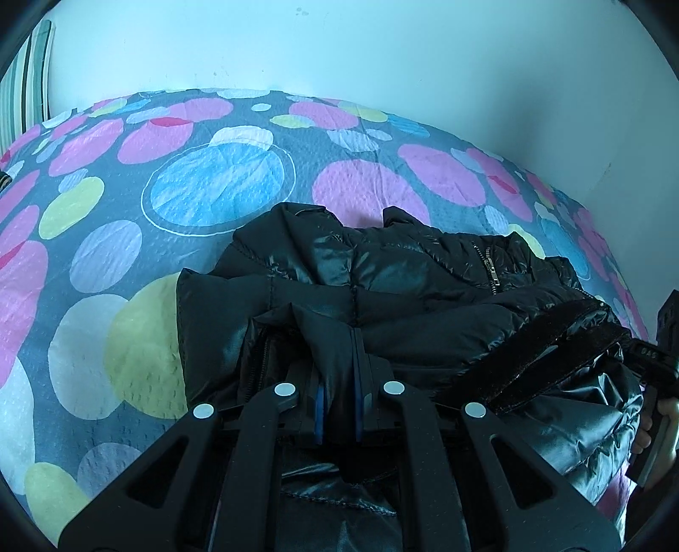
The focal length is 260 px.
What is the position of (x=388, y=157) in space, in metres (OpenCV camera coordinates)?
(0.066, -0.164, 0.333)

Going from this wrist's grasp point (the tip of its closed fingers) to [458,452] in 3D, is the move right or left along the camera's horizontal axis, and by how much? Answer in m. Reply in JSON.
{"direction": "right", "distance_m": 0.034}

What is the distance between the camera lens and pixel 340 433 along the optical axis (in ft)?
0.265

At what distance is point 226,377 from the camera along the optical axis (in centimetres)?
10.1

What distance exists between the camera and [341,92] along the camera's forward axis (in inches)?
17.81

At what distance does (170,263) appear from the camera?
16.6cm

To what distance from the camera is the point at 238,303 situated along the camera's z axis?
0.118 metres

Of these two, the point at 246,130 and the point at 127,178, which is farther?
the point at 246,130

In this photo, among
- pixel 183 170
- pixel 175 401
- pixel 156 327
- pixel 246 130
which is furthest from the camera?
pixel 246 130

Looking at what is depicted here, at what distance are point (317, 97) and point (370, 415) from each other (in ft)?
1.822

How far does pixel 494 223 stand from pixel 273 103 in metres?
0.409

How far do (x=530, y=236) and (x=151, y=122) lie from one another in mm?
625

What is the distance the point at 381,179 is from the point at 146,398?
0.306 meters

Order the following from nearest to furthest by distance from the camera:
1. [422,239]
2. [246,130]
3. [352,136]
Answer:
[422,239] → [246,130] → [352,136]

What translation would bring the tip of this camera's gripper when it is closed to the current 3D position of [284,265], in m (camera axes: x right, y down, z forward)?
(-0.031, -0.041, 0.017)

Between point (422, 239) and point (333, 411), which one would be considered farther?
point (422, 239)

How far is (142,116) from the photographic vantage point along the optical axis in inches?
11.39

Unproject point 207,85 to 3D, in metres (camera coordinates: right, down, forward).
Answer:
(-0.286, -0.412, 0.400)

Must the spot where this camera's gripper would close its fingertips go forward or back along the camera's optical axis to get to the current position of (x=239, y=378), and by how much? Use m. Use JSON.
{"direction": "back", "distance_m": 0.029}

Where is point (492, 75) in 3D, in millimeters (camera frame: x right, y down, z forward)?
(348, -459, 390)

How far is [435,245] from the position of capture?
203 mm

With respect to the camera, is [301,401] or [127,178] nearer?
[301,401]

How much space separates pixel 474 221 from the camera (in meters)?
0.302

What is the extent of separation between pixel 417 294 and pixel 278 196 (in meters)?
0.154

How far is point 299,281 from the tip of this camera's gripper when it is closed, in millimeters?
42

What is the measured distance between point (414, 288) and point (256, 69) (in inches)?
21.02

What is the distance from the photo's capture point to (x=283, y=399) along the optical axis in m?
0.070
